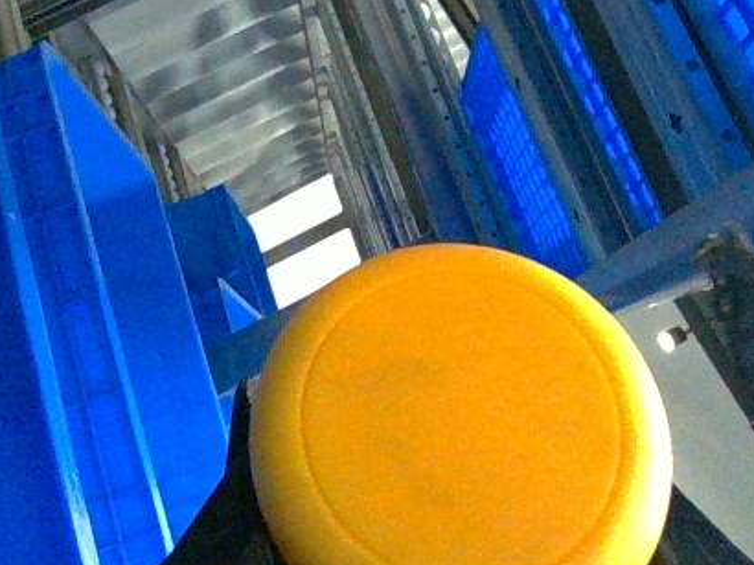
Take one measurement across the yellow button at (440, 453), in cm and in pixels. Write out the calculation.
Real span: about 3.8 cm
Edges: (251, 453), (672, 453)
Span in the image = 672 - 251 = 421 px
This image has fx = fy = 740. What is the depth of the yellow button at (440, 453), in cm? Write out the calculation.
Distance = focal length * real span / span in the image = 740 * 3.8 / 421 = 6.7 cm
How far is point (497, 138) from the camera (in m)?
0.725
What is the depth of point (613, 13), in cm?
38.2
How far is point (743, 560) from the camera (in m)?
0.065
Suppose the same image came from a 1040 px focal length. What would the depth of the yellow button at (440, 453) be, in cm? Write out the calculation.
Distance = focal length * real span / span in the image = 1040 * 3.8 / 421 = 9.4 cm
